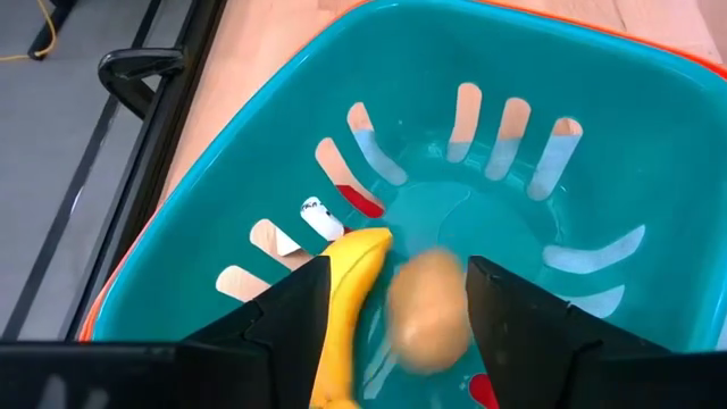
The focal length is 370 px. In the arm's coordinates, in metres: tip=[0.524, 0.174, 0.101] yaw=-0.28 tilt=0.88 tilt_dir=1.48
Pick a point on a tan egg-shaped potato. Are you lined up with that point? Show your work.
Tan egg-shaped potato: at (427, 295)
Where the gripper would land, going straight down: (425, 325)
Gap right in the picture: about 0.002 m
Gap up in the picture: about 0.014 m
Picture right, in the arm's axes = (cos(yaw), sin(yaw)) = (cos(-0.28), sin(-0.28)) = (0.961, -0.276)
Picture up, in the arm's axes = (-sin(yaw), cos(yaw)) = (0.276, 0.961)
Move = gap right * picture right + gap up * picture up = 0.002 * (0.961, -0.276) + 0.014 * (0.276, 0.961) = (0.006, 0.013) m
Goal = tip + move = (0.524, 0.174) + (0.006, 0.013) = (0.530, 0.187) m
Length of the move = sqrt(0.006^2 + 0.013^2) = 0.014 m
Lined up (within 0.02 m)? 0.014 < 0.02, so yes
